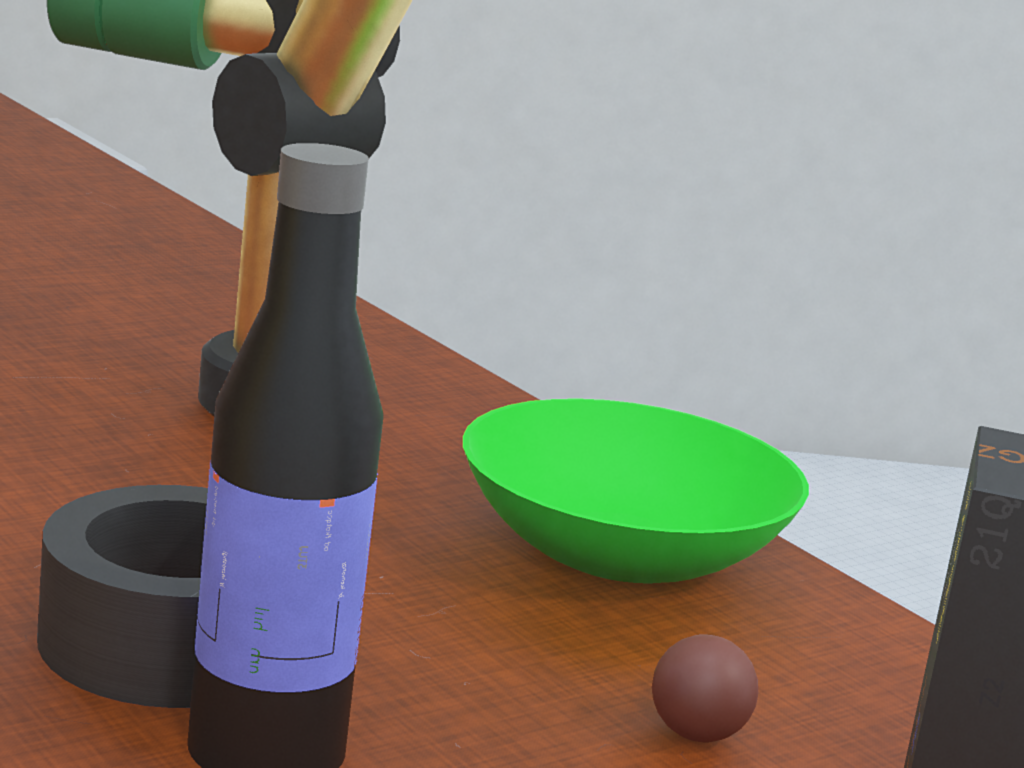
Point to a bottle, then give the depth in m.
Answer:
(291, 492), 0.678 m

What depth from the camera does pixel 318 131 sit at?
1.01m

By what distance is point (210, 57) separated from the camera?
121.0 centimetres

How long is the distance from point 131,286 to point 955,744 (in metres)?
0.76

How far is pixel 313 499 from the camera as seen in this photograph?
0.68 metres

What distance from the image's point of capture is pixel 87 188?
148.2cm

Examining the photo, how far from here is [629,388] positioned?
3625 mm

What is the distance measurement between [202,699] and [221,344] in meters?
0.38

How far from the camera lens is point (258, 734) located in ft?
2.32

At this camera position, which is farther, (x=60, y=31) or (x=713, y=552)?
(x=60, y=31)

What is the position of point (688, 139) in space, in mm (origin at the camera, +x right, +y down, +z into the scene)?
(313, -434, 3474)

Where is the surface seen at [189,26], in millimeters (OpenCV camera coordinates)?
(-193, -214, 1172)

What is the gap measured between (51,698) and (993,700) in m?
0.36

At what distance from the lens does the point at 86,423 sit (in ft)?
3.38

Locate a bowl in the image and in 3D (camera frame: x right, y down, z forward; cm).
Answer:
[632,486], at (6.2, 5.3, 101.3)

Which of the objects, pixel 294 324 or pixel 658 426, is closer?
pixel 294 324

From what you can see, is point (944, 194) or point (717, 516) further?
point (944, 194)

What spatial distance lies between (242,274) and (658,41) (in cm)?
245.4

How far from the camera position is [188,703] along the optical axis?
30.05 inches
